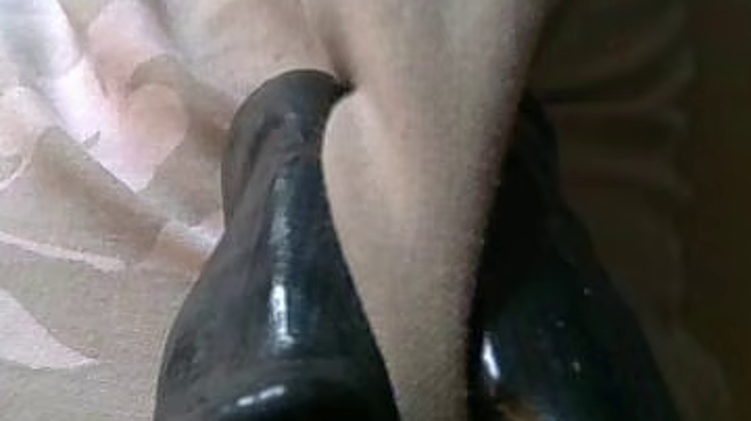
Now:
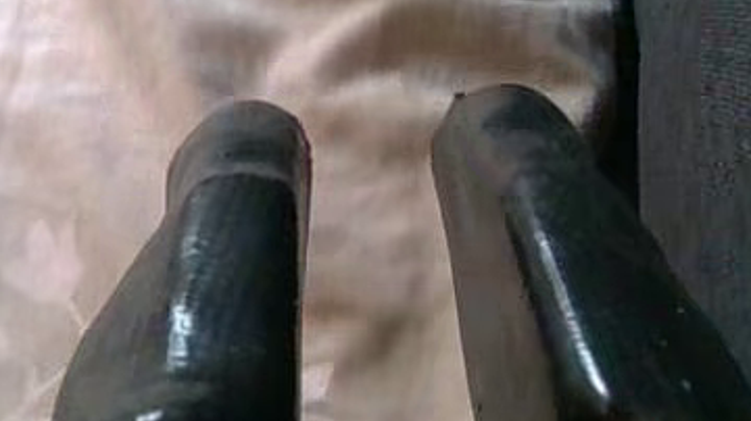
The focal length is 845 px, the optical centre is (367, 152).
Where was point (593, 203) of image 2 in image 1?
on the gripper
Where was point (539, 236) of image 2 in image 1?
on the gripper
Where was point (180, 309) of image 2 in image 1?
on the gripper
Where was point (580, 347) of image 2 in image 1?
on the gripper
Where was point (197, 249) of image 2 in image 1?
on the gripper
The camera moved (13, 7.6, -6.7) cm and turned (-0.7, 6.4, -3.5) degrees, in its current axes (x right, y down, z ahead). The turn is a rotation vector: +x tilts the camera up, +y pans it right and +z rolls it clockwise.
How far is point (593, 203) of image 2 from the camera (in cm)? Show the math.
Match in image 1: it moves with the camera, so can't triangulate
Estimated depth ~ 7.1 cm
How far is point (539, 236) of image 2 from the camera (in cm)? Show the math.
Match in image 1: it moves with the camera, so can't triangulate
Estimated depth ~ 6.7 cm
